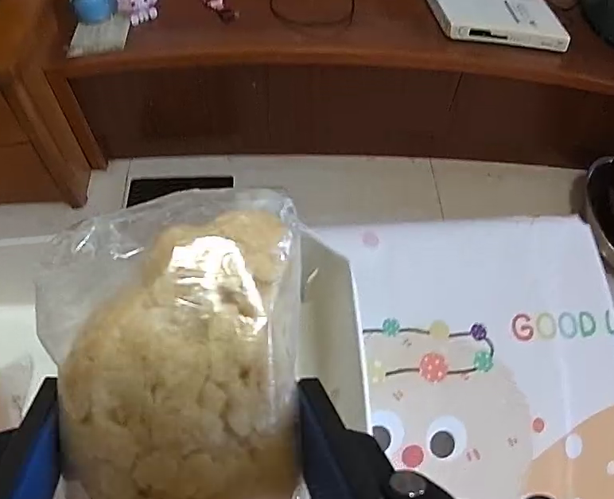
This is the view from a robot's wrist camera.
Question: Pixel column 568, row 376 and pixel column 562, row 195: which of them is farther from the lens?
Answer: Pixel column 562, row 195

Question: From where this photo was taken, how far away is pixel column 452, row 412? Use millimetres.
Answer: 298 millimetres

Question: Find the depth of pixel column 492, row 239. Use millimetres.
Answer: 360 millimetres

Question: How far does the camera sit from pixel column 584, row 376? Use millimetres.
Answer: 314 millimetres

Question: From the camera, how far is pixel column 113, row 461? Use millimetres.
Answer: 94 millimetres

